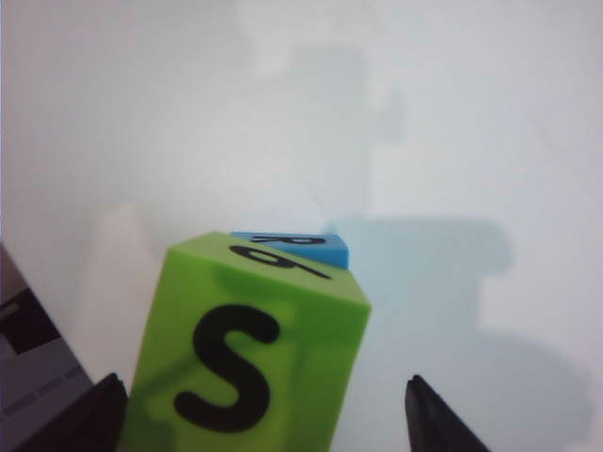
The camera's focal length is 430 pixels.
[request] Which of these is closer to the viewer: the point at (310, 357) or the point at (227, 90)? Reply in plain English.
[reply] The point at (310, 357) is closest.
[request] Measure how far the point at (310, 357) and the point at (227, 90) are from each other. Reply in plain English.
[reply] I'd say 138 millimeters.
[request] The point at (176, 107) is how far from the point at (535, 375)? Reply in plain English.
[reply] My estimate is 212 millimeters.
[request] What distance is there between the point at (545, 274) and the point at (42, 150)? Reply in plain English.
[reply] About 243 millimeters, straight-line.
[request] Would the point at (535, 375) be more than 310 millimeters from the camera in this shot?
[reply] no
